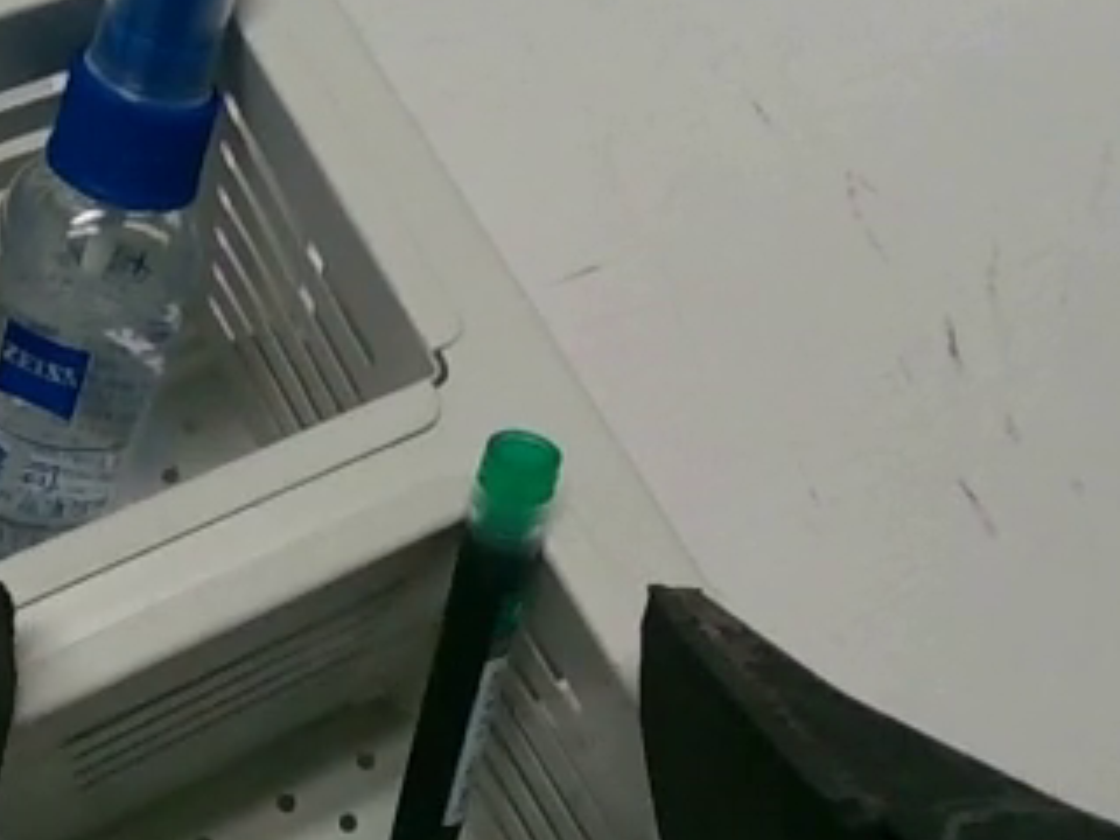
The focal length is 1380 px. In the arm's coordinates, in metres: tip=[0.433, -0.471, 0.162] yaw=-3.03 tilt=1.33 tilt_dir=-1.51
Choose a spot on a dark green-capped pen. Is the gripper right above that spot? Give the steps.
Dark green-capped pen: at (449, 733)
Spot straight below the gripper: (234, 818)
Gap right in the picture ≈ 0.023 m
Gap up in the picture ≈ -0.003 m
Picture right, in the arm's axes = (cos(yaw), sin(yaw)) = (cos(-3.03), sin(-3.03)) = (-0.994, -0.111)
Picture up, in the arm's axes = (-sin(yaw), cos(yaw)) = (0.111, -0.994)
Move = gap right × picture right + gap up × picture up = 0.023 × (-0.994, -0.111) + (-0.003) × (0.111, -0.994) = (-0.023, 0.000) m
New position = tip + move = (0.433, -0.471) + (-0.023, 0.000) = (0.410, -0.471) m
Distance to move = √((-0.023)² + 0.000²) = 0.023 m
Lined up (within 0.02 m)? 0.023 ≥ 0.02, so no
